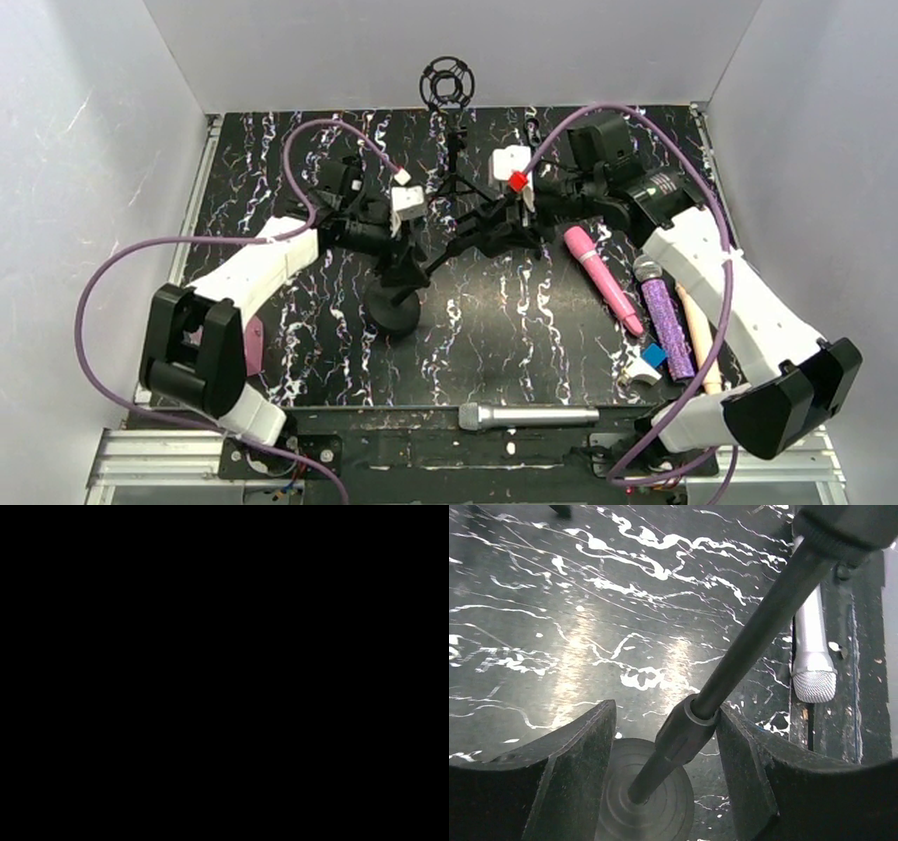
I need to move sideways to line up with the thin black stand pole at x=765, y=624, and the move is 0.033 m right.
